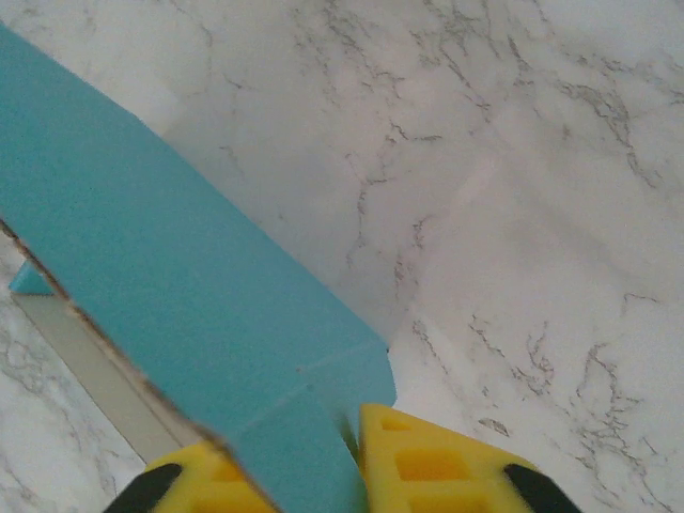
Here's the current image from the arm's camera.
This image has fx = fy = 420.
### please estimate depth for the point at (465,171)
216 mm

### Not the pixel distance, the real one: how far is the point at (511,439) from the point at (199,158)?
235 mm

### Please tell me whether the point at (447,255) or the point at (58,452) is farther from the camera.
The point at (58,452)

### Is it the point at (526,371) or the point at (386,473) that's closer to the camera?
The point at (386,473)

### Of the two, the point at (199,158) and the point at (511,439), which one is farther back?
The point at (199,158)

### The point at (447,255) is how far from the point at (58,452)?
283 mm

### How far from the point at (526,371) is the point at (386,473)?
164 mm

